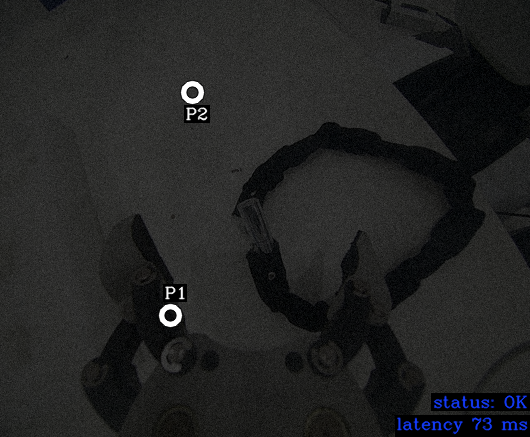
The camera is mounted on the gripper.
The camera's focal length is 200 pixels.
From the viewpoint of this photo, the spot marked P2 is 9.6in away.
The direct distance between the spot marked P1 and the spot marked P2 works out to 10.4in.
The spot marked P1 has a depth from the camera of 3.0in.
